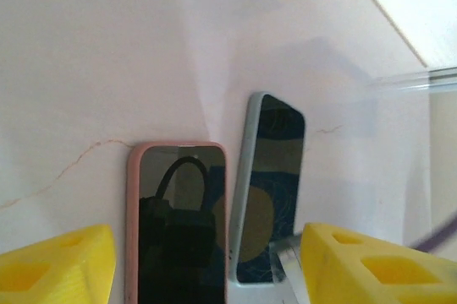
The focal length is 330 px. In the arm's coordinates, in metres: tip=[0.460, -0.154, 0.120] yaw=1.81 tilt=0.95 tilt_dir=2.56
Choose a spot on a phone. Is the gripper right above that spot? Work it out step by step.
Phone: at (176, 192)
Going straight down, the gripper lands at: (61, 208)
Error right in the picture ≈ 0.065 m
Error up in the picture ≈ 0.005 m
Picture right, in the arm's axes = (cos(yaw), sin(yaw)) = (cos(1.81), sin(1.81)) = (-0.237, 0.972)
Picture up, in the arm's axes = (-sin(yaw), cos(yaw)) = (-0.972, -0.237)
Move = error right × picture right + error up × picture up = 0.065 × (-0.237, 0.972) + 0.005 × (-0.972, -0.237) = (-0.020, 0.062) m
Target = tip + move = (0.460, -0.154) + (-0.020, 0.062) = (0.440, -0.092) m
Distance to move = √((-0.020)² + 0.062²) = 0.065 m
Lined up (within 0.02 m)? 0.065 ≥ 0.02, so no
